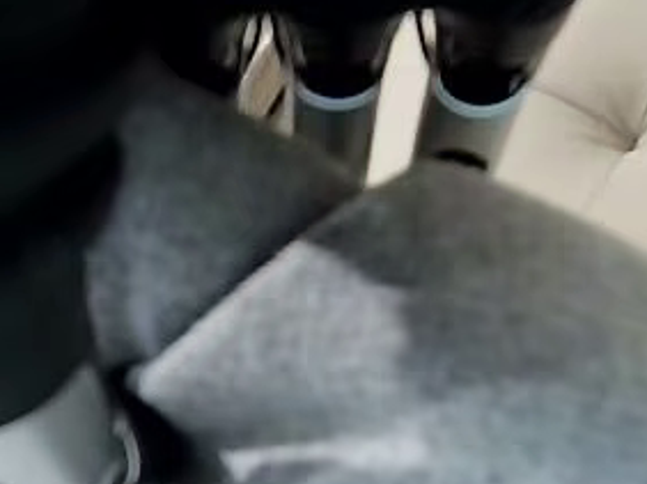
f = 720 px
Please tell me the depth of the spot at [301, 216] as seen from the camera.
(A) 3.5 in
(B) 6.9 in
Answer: (A)
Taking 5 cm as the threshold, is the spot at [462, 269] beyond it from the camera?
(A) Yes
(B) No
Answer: (A)
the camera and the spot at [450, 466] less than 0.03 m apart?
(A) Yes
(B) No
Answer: (B)
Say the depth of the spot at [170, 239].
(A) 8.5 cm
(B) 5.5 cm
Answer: (A)
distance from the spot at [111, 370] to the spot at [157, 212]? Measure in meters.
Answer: 0.020 m
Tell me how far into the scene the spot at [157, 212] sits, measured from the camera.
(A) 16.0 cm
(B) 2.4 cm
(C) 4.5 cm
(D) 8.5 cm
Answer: (D)
